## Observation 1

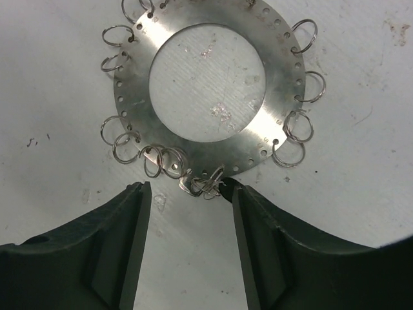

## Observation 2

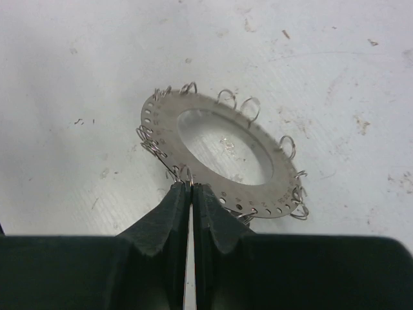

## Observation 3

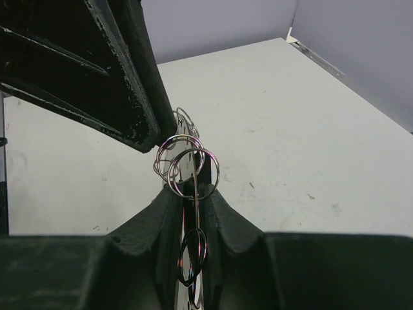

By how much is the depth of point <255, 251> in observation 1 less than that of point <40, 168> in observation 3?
33.2 cm
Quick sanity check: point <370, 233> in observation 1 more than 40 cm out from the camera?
nope
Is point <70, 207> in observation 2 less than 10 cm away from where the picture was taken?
nope
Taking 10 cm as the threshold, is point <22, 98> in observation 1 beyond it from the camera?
yep
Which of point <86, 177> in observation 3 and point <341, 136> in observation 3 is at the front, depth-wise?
point <86, 177> in observation 3
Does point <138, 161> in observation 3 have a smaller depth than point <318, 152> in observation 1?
nope
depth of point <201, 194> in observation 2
11.9 cm
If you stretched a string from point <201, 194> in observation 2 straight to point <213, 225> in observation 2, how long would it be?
3.3 cm
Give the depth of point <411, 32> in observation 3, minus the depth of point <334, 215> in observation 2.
27.9 cm
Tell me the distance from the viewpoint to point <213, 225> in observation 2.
8.7 cm
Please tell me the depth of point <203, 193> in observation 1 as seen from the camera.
20.9 cm
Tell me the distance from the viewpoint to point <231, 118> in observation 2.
26.7 cm
